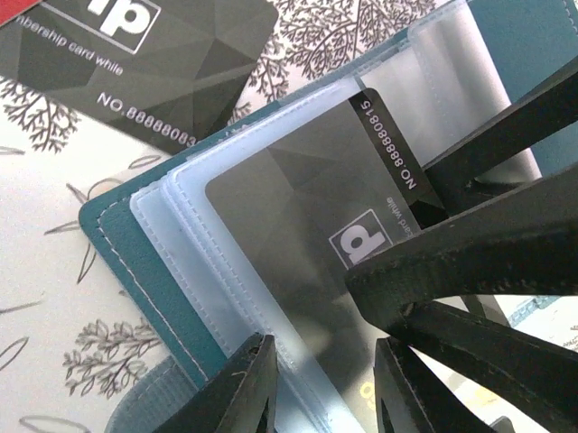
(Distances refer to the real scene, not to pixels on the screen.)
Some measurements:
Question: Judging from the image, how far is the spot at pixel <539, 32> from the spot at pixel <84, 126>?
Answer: Around 129 mm, point to point.

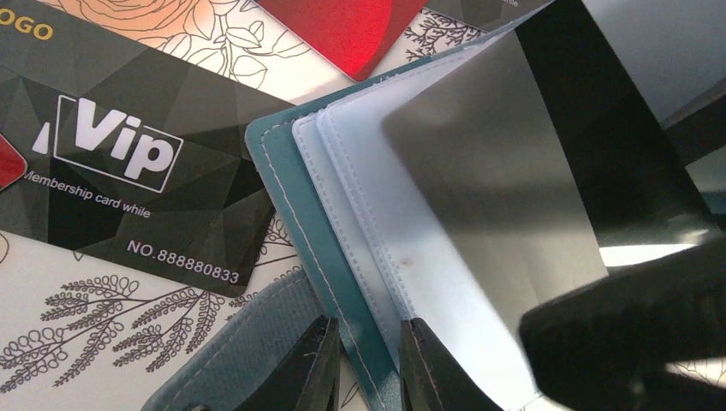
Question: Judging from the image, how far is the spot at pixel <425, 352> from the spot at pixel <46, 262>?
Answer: Around 88 mm, point to point.

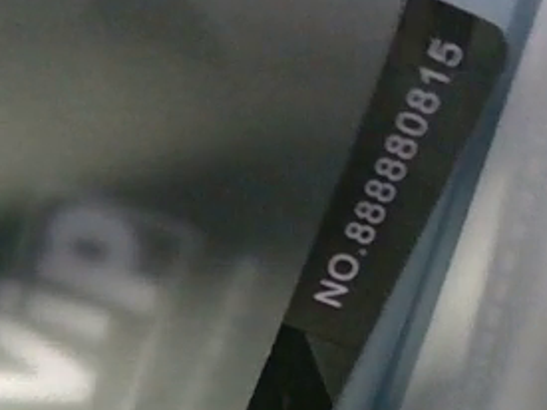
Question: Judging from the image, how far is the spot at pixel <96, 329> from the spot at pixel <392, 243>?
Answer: Around 29 mm, point to point.

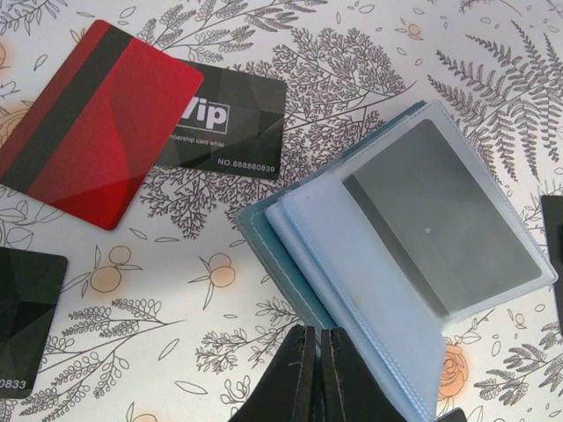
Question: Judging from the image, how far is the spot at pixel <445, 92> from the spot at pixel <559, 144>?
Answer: Around 90 mm, point to point.

